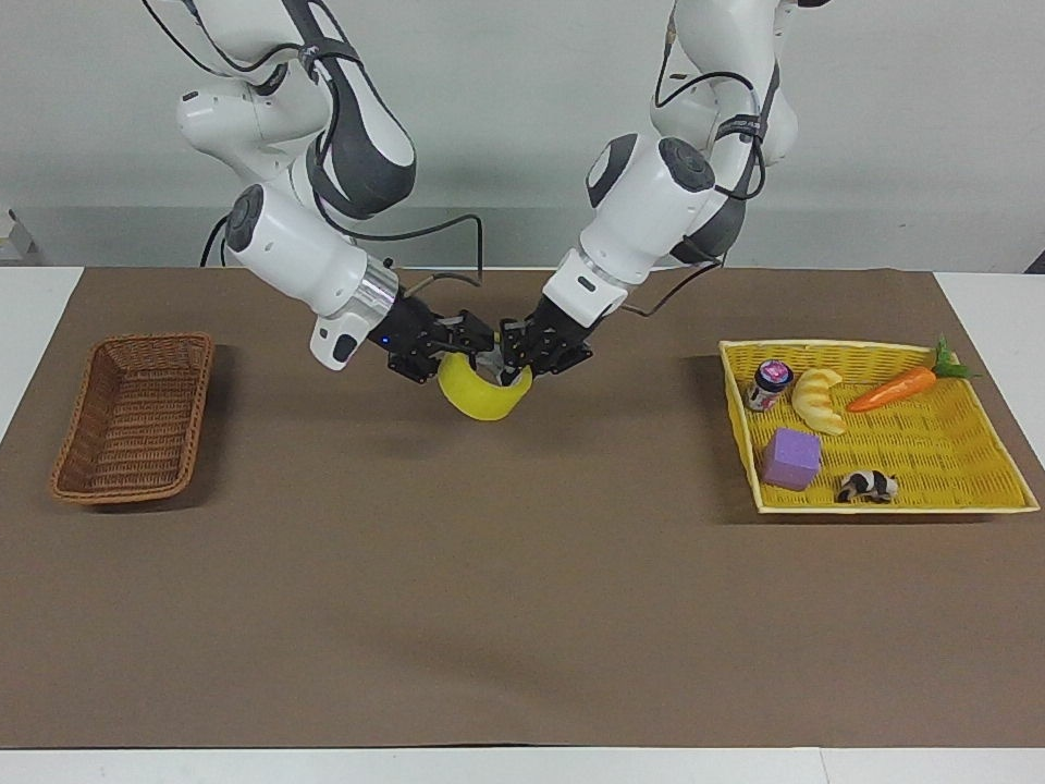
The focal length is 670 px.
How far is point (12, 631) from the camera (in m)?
0.847
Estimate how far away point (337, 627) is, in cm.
85.6
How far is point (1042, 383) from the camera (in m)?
1.110
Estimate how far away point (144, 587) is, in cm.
88.4
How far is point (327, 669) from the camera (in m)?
0.825
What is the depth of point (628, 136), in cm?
73.3
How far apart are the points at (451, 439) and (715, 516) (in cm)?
40.2
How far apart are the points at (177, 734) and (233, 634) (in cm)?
12.2
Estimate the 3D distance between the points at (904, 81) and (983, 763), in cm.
152.4
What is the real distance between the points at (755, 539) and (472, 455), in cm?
41.8
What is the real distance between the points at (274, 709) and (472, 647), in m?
0.248
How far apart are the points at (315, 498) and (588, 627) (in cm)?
41.9
